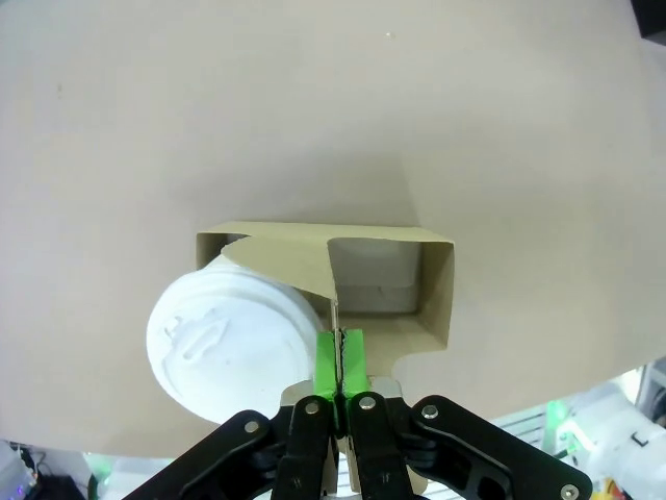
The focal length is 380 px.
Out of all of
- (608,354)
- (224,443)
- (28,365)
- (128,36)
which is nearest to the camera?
(224,443)

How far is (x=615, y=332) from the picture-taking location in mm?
388

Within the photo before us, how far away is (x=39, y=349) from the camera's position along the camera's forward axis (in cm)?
33.8

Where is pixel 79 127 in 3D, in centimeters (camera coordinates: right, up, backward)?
(-25.4, 12.8, -30.4)

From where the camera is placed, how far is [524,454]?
3.02 inches

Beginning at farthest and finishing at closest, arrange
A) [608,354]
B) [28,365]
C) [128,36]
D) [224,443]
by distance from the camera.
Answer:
[608,354] → [28,365] → [128,36] → [224,443]

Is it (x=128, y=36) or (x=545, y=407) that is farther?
(x=545, y=407)

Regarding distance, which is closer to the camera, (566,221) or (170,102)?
(170,102)

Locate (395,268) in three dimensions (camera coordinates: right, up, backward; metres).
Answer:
(0.059, -0.012, -0.350)

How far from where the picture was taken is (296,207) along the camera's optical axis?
0.33 metres

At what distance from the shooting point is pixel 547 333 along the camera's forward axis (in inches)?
14.84

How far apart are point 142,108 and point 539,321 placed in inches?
18.39

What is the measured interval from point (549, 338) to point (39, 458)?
2.08 meters

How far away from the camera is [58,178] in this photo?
1.017 feet

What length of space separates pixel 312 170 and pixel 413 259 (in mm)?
125

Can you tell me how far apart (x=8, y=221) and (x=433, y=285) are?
1.506ft

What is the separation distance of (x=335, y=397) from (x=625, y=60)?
52.1 cm

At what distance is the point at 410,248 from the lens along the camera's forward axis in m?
0.35

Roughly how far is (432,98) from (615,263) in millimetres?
300

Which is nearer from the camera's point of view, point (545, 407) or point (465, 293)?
point (465, 293)

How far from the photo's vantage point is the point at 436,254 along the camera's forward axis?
0.32m

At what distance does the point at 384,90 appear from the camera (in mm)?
321

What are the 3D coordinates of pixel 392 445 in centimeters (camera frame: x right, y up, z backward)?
(1.5, -4.7, -8.5)
